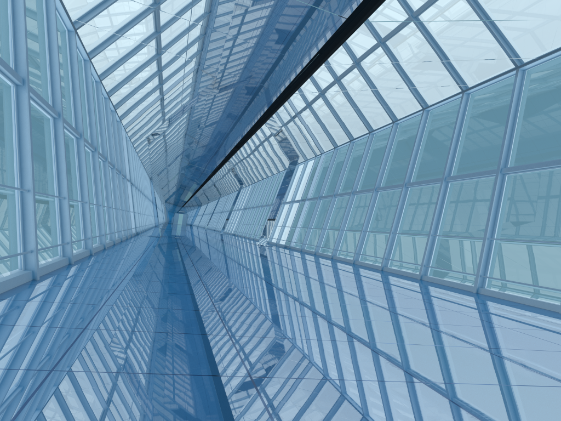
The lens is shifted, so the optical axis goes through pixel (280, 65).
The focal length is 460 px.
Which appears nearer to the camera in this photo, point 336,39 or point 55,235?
point 336,39

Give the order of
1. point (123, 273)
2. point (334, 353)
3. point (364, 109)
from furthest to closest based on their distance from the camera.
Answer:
1. point (364, 109)
2. point (123, 273)
3. point (334, 353)

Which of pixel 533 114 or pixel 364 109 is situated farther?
pixel 533 114

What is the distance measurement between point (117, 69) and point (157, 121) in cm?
548

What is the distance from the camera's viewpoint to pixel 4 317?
332 cm

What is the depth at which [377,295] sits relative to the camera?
21.5 feet

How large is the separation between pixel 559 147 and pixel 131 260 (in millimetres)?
45430

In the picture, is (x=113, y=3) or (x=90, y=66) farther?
(x=90, y=66)

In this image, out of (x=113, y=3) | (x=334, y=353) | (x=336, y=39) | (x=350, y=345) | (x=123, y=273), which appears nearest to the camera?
(x=334, y=353)

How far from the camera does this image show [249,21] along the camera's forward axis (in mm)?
7303

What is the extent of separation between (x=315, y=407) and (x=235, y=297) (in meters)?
3.27

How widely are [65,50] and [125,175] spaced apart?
37.0 ft

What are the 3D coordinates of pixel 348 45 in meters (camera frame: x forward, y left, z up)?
(7.33, -1.08, 0.32)

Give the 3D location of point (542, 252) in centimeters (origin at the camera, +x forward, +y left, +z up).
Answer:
(3888, -2193, -1568)

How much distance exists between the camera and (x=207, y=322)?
148 inches

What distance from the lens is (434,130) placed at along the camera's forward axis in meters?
39.7

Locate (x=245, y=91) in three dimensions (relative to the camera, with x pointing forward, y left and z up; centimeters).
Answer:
(1073, 80, -59)

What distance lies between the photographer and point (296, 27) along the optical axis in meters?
7.03

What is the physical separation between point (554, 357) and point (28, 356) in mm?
3782

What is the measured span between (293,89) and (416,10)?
4.51 meters

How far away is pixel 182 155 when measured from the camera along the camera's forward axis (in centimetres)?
2381

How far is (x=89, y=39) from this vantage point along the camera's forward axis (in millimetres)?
10428

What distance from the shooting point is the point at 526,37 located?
7886 millimetres
